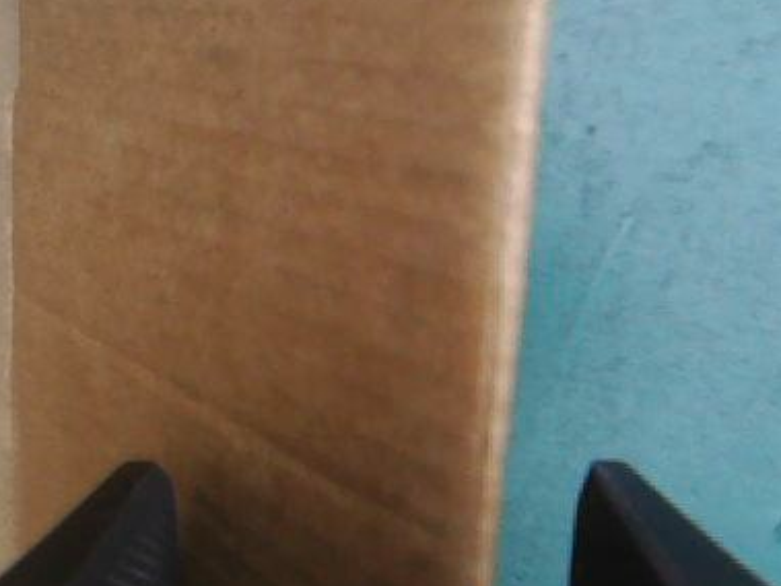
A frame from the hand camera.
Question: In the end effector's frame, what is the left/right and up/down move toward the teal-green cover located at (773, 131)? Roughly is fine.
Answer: Go 7 cm to the right and 3 cm up.

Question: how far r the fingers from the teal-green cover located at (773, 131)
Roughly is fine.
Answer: 11 cm in a straight line.

